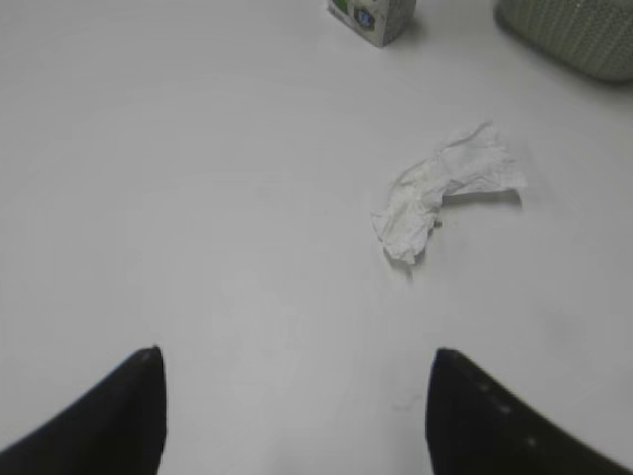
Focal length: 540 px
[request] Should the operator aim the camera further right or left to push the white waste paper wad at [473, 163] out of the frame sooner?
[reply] Left.
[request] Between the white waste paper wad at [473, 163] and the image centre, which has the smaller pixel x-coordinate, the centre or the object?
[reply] The centre.
